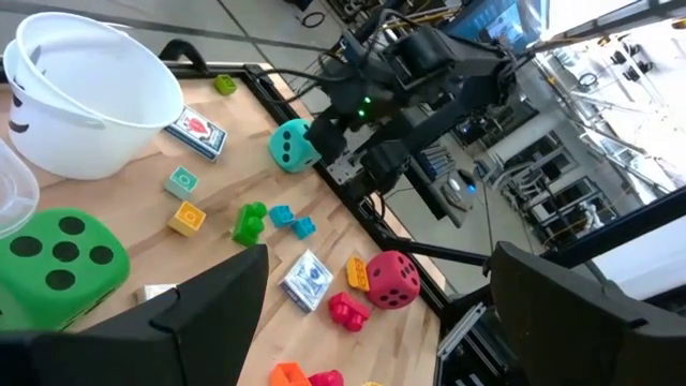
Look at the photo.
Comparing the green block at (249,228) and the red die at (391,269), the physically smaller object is the green block.
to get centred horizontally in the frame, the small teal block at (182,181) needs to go right.
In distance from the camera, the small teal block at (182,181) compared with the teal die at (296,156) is closer.
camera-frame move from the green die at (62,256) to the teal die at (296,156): 11.6 cm right, 12.3 cm up and 41.3 cm forward
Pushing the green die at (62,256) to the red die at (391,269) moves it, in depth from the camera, farther
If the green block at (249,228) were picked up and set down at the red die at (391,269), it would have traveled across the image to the right.
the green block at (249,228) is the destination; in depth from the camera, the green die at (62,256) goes farther
